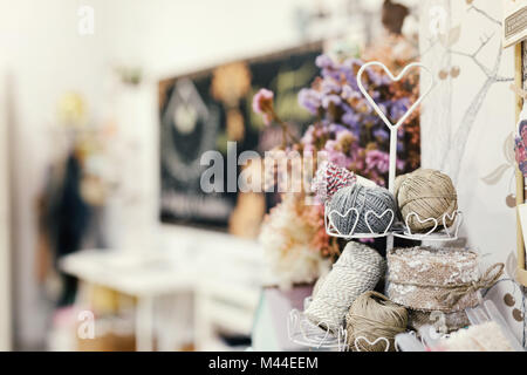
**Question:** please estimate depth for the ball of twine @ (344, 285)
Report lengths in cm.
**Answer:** 92.3

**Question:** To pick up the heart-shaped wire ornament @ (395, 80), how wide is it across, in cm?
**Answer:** 8.3

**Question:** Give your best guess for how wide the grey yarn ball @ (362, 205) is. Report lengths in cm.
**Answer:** 7.4

